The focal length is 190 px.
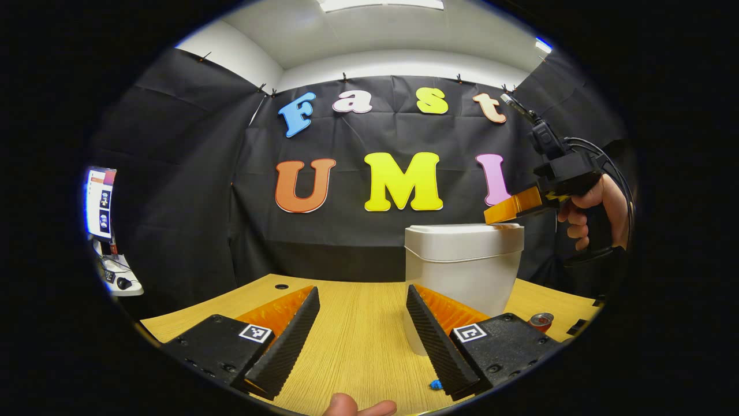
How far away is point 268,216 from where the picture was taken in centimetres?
80.3

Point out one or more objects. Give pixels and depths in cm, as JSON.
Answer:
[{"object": "white garbage bin", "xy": [462, 271], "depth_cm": 22.6}]

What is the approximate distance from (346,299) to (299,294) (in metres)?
0.48

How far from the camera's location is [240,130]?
29.97 inches

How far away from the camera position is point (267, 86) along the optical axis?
877 millimetres

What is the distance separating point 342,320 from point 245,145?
3.367 ft

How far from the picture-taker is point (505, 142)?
0.71m

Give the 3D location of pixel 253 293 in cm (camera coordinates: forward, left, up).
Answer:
(48.6, 39.3, -32.7)

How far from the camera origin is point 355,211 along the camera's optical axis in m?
0.82

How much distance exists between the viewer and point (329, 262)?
78.4 centimetres

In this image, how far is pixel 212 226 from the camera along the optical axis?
2.069ft

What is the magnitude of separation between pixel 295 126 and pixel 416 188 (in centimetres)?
76.1

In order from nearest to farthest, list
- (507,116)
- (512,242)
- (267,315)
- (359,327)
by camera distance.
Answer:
(267,315)
(512,242)
(359,327)
(507,116)

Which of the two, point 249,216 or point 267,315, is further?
point 249,216

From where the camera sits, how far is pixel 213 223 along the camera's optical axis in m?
0.64

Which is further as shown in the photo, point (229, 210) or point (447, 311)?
point (229, 210)

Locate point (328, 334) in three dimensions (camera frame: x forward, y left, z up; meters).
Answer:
(0.327, 0.090, -0.325)

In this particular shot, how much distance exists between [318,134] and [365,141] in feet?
0.86
